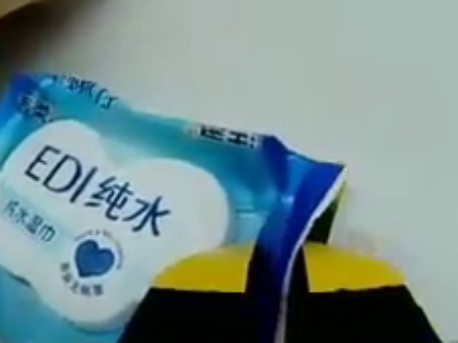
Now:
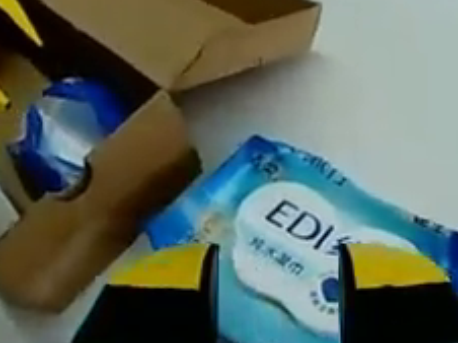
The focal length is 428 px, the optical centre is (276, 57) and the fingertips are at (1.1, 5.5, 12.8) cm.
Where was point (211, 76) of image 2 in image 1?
out of view
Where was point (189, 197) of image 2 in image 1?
out of view
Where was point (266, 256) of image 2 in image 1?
[18, 223]
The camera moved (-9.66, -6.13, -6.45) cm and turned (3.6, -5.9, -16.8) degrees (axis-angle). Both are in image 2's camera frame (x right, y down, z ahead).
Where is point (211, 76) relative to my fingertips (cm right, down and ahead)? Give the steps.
In image 1: out of view, so can't triangulate
Estimated depth ~ 25.9 cm
Right of the camera = (x - centre x) * depth / focal length = (211 - 276) * 25.9 / 428 = -3.9 cm
Down from the camera = (y - centre y) * depth / focal length = (76 - 57) * 25.9 / 428 = 1.1 cm
From the fingertips = (right, down, depth) - fingertips = (-3.9, 1.1, 25.9) - (1.1, 5.5, 12.8) = (-5.0, -4.4, 13.1) cm
Between the fingers? no
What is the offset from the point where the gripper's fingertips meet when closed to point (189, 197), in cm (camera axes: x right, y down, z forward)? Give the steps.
In image 1: out of view, so can't triangulate
Estimated depth ~ 23.3 cm
Right of the camera ~ -5.0 cm
Down from the camera ~ 8.0 cm
From the fingertips = (right, down, depth) - fingertips = (-5.0, 8.0, 23.3) - (1.1, 5.5, 12.8) = (-6.1, 2.5, 10.5) cm
Between the fingers? no
